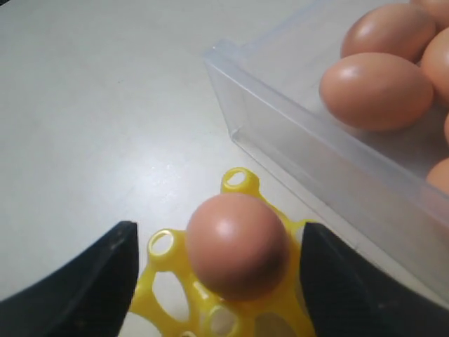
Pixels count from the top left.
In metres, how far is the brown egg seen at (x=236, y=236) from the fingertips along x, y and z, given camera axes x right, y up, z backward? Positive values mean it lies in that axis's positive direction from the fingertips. (0.005, 0.002, -0.004)
